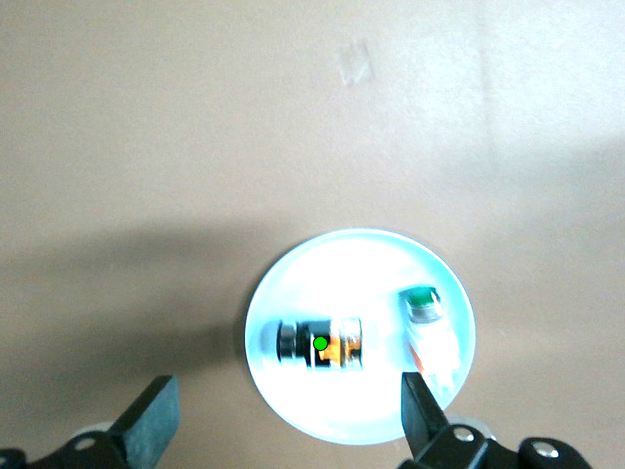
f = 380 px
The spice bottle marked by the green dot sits 12.7 cm from the gripper's fingertips.
